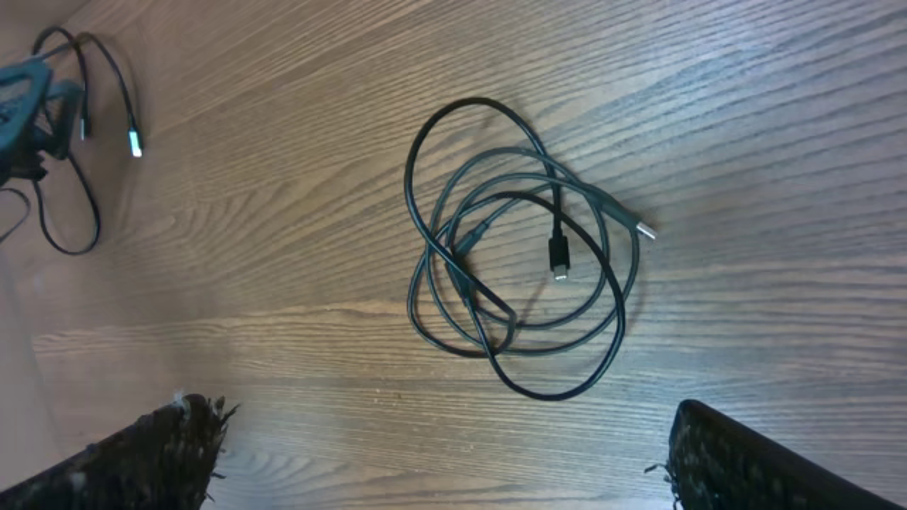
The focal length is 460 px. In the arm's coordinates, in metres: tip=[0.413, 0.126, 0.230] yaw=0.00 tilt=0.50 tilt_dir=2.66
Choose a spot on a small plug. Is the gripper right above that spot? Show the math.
Small plug: pixel (559, 248)
Where the gripper would land: (607, 241)
Offset right in the image ≈ -0.029 m
Offset up in the image ≈ -0.005 m
Image right, in the arm's axes = (cos(yaw), sin(yaw)) = (cos(0.00), sin(0.00)) = (1.000, 0.000)
Image up, in the arm's axes = (-sin(yaw), cos(yaw)) = (0.000, 1.000)
Move = offset right × image right + offset up × image up = -0.029 × (1.000, 0.000) + (-0.005) × (0.000, 1.000) = (-0.029, -0.005) m
Target = tip + move = (0.413, 0.126) + (-0.029, -0.005) = (0.384, 0.121) m
Length of the move = √((-0.029)² + (-0.005)²) = 0.029 m
Lined up (within 0.02 m)? 0.029 ≥ 0.02, so no
